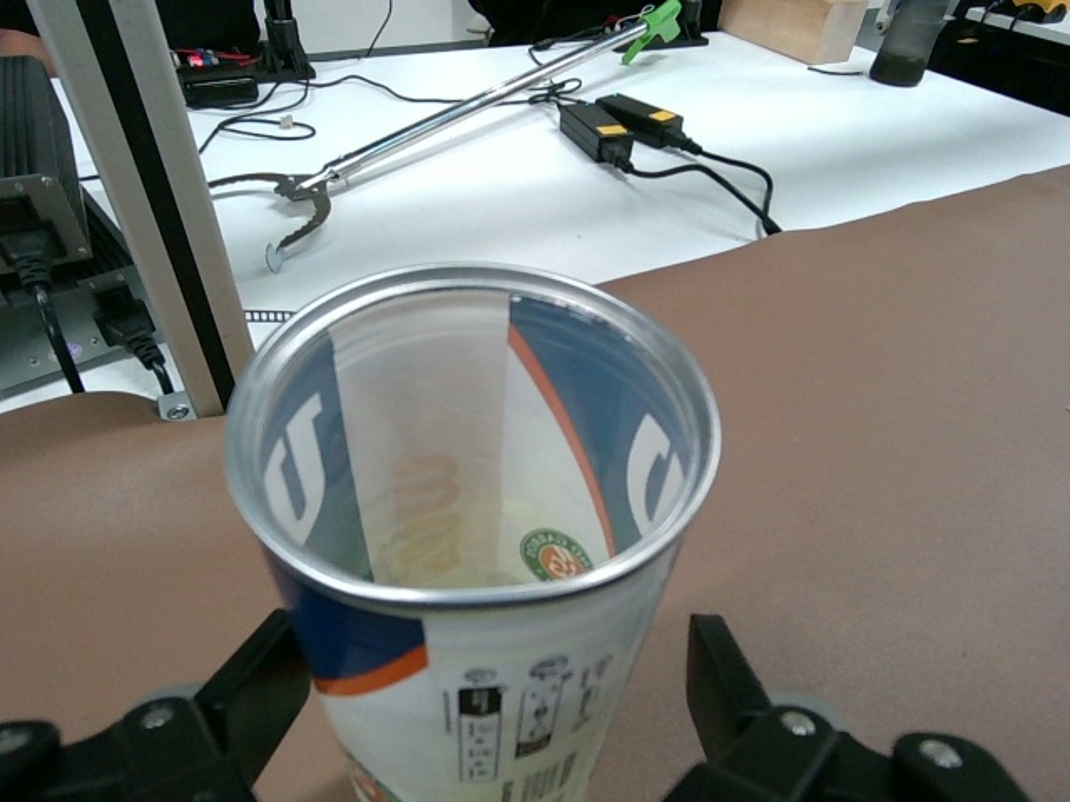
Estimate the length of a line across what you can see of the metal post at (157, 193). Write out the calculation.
True span ~ 4.0 cm
Opposite edges: (114, 211), (202, 175)
Span in the image = sqrt((202 - 114)**2 + (211 - 175)**2) = 95 px
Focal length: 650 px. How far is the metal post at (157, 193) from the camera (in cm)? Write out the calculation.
Distance from the camera = focal length * true span / span in the image = 650 * 4.0 / 95 = 27.4 cm
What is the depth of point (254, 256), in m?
0.525
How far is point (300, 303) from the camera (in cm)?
48.3
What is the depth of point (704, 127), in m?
0.798
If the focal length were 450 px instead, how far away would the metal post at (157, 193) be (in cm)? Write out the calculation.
Distance from the camera = focal length * true span / span in the image = 450 * 4.0 / 95 = 18.9 cm
